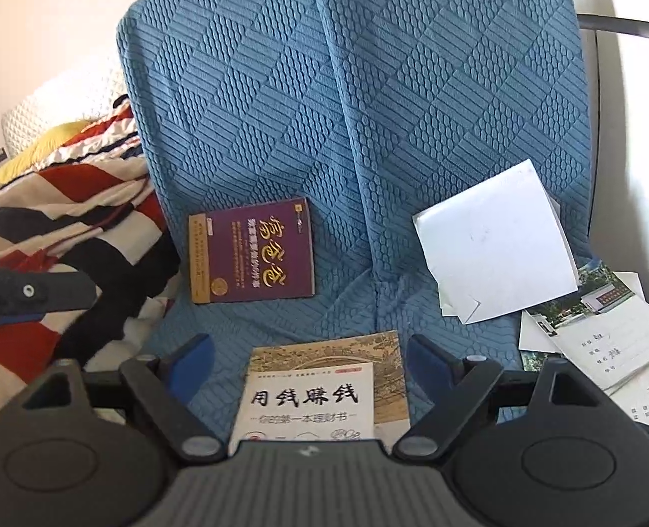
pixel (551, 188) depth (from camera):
46.8 cm
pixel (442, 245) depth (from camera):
50.0 cm
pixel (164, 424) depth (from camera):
6.2 cm
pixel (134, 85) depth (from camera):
50.7 cm
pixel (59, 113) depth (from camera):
154.2 cm
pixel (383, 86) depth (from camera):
43.2 cm
